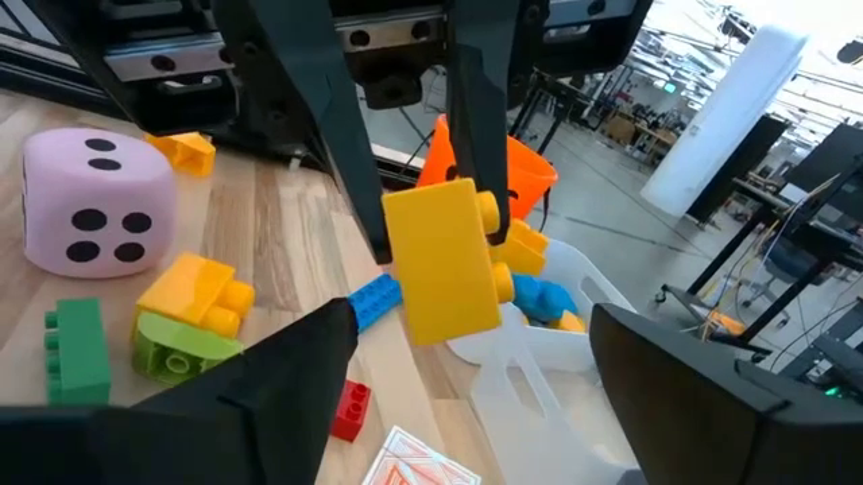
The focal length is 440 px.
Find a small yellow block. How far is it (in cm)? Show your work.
Location: (441, 217)
Edge pixels: (435, 185), (465, 334)
Span in pixels = sqrt((465 - 435)**2 + (334 - 185)**2) = 152 px
Physical span ~ 3.2 cm
Distance from the camera = focal length * physical span / span in pixels = 440 * 3.2 / 152 = 9.3 cm
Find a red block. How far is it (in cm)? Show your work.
Location: (355, 392)
Edge pixels: (343, 438), (359, 384)
Span in pixels = sqrt((359 - 343)**2 + (438 - 384)**2) = 56 px
Physical span ~ 3.5 cm
Distance from the camera = focal length * physical span / span in pixels = 440 * 3.5 / 56 = 27.5 cm
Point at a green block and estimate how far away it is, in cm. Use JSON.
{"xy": [76, 350], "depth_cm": 22.5}
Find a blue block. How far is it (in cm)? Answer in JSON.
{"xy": [375, 298], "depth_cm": 40.6}
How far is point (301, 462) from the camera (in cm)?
7.7
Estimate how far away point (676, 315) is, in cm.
291.4
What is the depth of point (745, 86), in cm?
405.2
